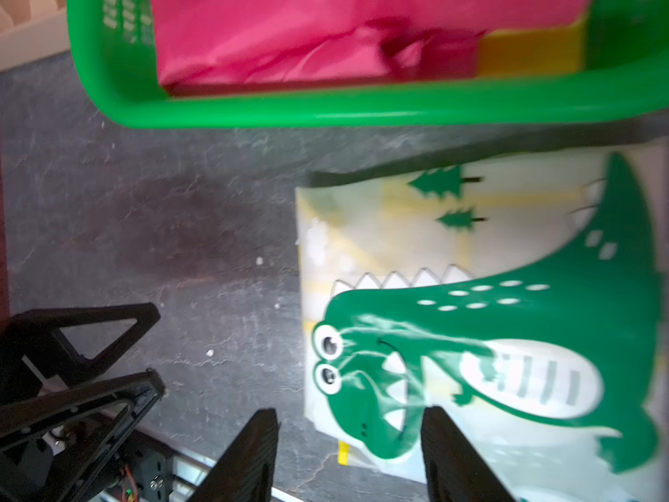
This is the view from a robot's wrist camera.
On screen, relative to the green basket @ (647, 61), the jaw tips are lower.
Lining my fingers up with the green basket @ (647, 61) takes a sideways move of 11.2 cm to the right.
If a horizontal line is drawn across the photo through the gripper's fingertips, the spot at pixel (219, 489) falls below it.
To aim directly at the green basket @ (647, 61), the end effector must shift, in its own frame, up.
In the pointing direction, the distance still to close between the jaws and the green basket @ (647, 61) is 6.8 cm.
